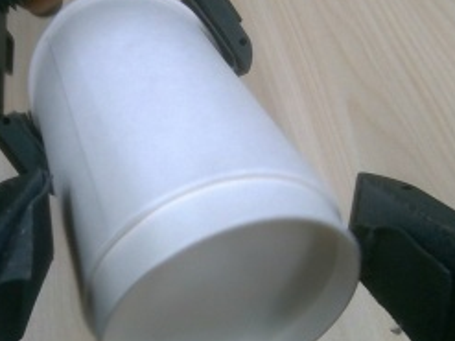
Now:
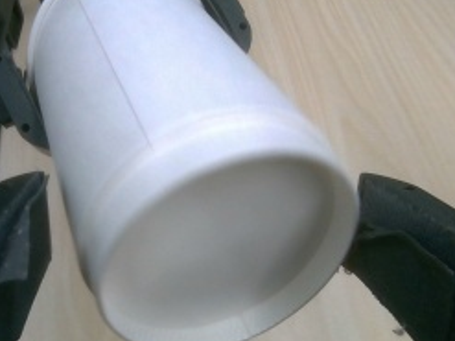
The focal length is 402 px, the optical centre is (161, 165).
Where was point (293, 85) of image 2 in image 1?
[293, 67]
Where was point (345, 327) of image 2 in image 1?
[364, 326]
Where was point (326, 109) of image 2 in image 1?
[330, 91]
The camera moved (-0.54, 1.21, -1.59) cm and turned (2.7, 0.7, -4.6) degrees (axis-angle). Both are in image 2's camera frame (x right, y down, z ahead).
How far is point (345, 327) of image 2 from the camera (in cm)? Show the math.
Same point in image 1: (364, 326)
Lens distortion: small
Corrected for the turn = (364, 326) rotated by (-2.7, -0.7, 4.6) degrees = (348, 363)
Shift in y = 363 - 327 = 36 px
Pixels from centre = 363 - 165 = 198 px
Depth = (focal length * move down - pixels from centre * move ahead) / shift = (402 * 1.21 - 198 * (-1.59)) / 36 = (486.42 - (-314.82)) / 36 = 801.24 / 36 = 22.3 cm
